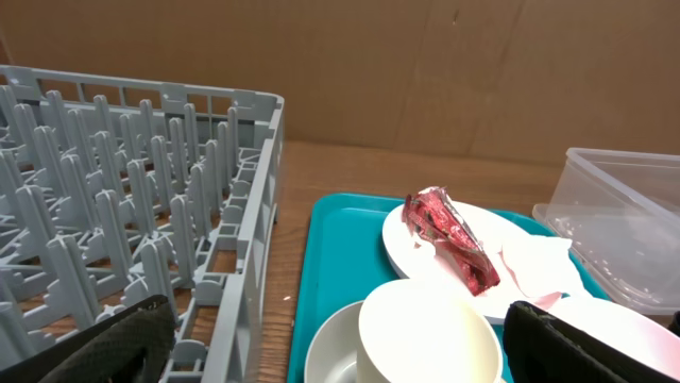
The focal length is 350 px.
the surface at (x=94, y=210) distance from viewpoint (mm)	322
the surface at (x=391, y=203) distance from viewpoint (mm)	444
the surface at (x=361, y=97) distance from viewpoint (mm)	578
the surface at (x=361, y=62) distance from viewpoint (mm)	547
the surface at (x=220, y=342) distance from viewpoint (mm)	154
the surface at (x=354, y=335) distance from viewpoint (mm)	252
